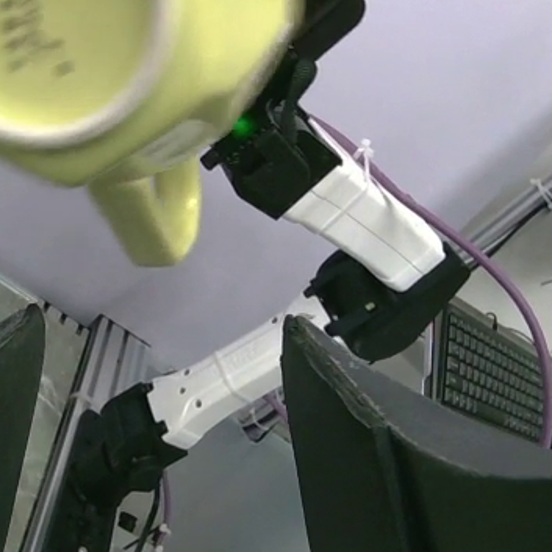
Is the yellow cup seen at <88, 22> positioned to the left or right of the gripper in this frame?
left
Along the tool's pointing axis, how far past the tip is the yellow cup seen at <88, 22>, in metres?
~0.020 metres
